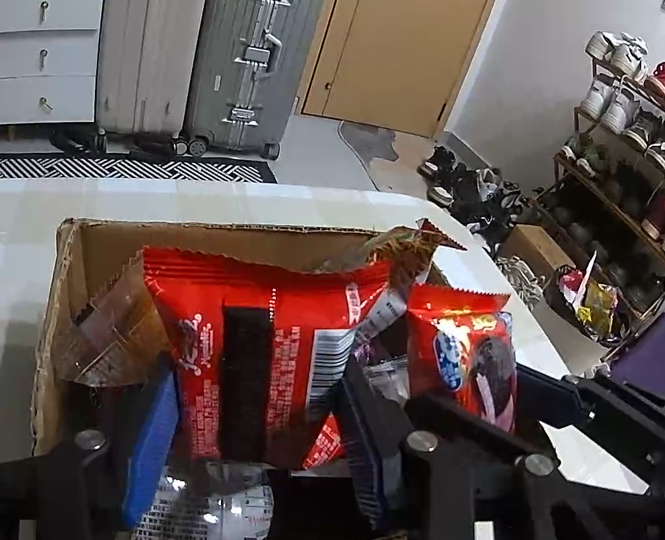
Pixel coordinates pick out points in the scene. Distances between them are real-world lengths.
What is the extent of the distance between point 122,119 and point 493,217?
182.4 centimetres

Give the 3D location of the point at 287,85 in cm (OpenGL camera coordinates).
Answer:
(-16.5, 75.7, -153.3)

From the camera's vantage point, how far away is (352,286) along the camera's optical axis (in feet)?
0.36

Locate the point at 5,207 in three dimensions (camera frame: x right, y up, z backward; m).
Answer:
(-0.329, 0.064, -0.309)

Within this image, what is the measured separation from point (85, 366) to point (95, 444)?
8.6cm

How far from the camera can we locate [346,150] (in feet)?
7.02

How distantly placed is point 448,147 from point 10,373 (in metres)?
3.07

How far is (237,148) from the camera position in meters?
1.66

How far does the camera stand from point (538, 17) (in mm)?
2088

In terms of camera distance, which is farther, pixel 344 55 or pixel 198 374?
pixel 344 55

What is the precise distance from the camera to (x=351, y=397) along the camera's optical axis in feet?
0.32

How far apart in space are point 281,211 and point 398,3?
89.37 inches

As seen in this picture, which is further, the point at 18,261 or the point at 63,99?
the point at 63,99

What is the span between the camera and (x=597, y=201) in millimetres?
1799

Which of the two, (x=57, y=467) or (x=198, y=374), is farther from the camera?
(x=198, y=374)

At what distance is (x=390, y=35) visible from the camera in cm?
219.3

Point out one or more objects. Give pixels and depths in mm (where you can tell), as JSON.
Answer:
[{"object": "shoe rack", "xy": [652, 173]}, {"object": "clear brown packet", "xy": [112, 332]}, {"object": "red wafer packet", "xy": [262, 352], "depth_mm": 100}, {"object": "cardboard box", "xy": [51, 332], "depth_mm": 139}, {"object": "silver-white packet", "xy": [203, 516]}]

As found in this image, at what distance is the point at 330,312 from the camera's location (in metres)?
0.10
